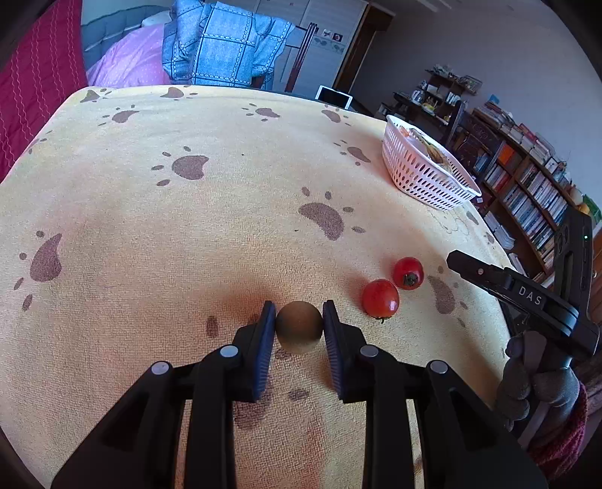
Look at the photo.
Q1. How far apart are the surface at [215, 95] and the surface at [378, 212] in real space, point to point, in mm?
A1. Somewhere around 339 mm.

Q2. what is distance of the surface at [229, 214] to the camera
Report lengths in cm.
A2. I'd say 18.2 cm.

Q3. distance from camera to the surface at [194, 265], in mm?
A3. Depth: 145 mm.

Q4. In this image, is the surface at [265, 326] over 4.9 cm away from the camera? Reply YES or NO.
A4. YES

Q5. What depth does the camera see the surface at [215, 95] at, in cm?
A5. Looks like 32.5 cm.

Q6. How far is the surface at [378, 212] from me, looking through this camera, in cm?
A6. Depth: 25.2 cm.

